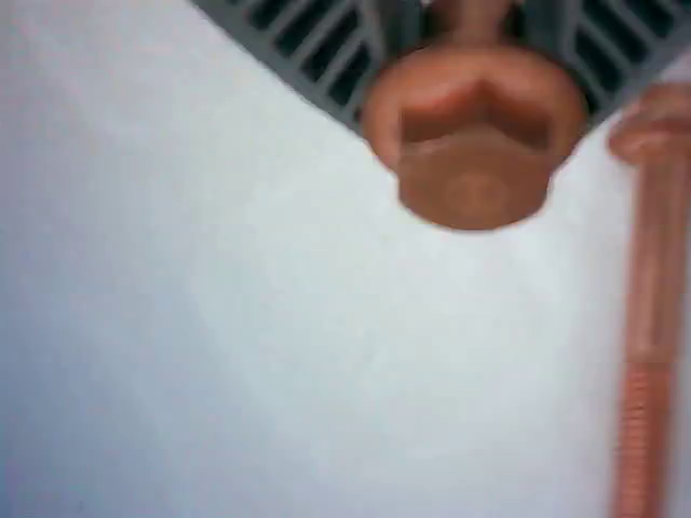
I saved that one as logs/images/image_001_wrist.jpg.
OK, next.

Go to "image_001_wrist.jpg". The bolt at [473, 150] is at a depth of 2.7 inches.
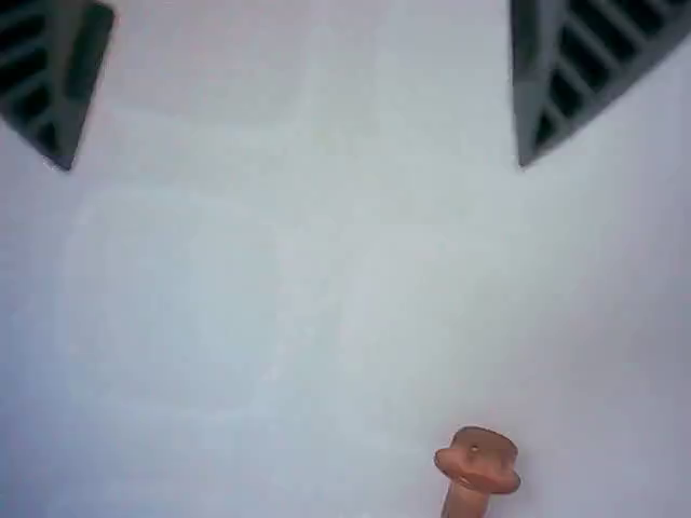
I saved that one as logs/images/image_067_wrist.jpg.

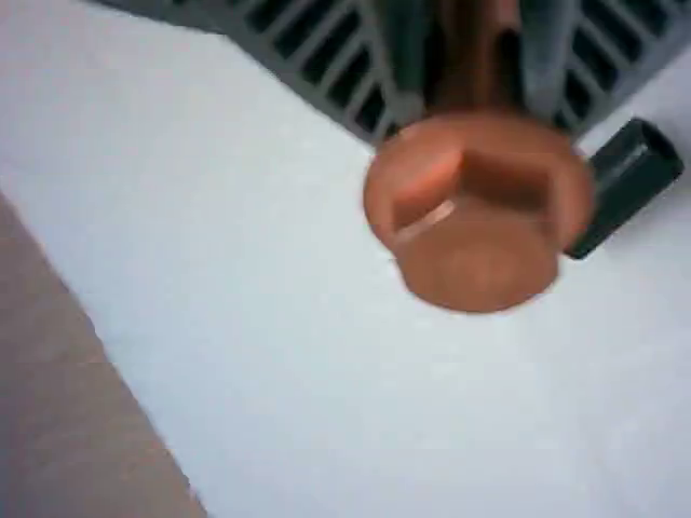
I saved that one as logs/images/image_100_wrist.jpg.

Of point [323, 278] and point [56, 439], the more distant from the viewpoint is point [323, 278].
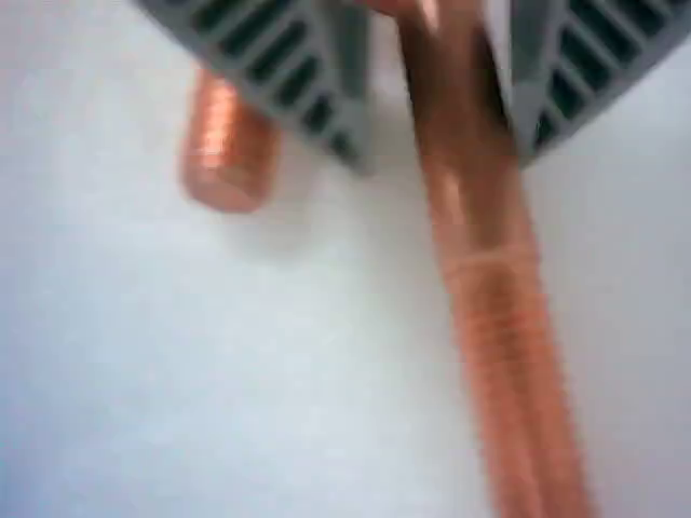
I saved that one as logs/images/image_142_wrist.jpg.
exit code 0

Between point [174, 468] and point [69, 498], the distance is 1.5 inches.
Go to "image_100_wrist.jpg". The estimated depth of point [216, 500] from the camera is 8.4 inches.
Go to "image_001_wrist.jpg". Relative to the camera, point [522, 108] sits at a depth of 2.7 inches.
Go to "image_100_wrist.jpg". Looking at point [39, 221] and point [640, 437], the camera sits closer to point [39, 221].
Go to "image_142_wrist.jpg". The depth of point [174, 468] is 5.8 inches.
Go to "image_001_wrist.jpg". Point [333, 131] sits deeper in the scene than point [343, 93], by 3.2 inches.
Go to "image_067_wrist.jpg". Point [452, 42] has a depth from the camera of 10.0 inches.
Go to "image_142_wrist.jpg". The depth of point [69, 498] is 6.1 inches.
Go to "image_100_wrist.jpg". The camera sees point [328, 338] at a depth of 9.8 inches.
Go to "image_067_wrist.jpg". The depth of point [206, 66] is 9.9 inches.
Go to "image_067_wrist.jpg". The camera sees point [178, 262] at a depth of 9.8 inches.
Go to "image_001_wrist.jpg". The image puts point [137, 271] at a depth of 7.4 inches.
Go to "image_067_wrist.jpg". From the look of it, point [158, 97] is 9.9 inches from the camera.
